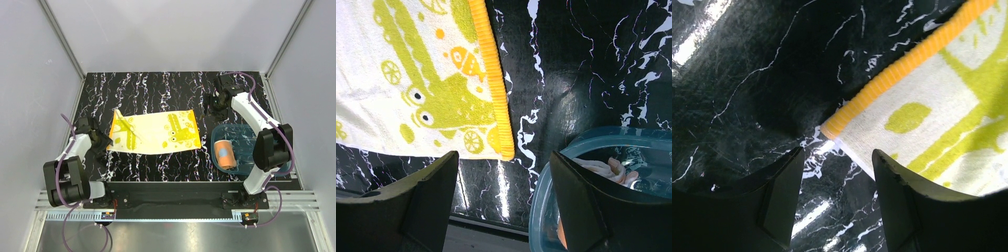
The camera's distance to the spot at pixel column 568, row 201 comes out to 10.7cm.
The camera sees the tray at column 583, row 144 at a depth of 17.4cm.
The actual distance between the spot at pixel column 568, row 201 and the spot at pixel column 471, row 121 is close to 20.5cm.
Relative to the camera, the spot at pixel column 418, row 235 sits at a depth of 8.2cm.
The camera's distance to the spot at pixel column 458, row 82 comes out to 26.5cm.
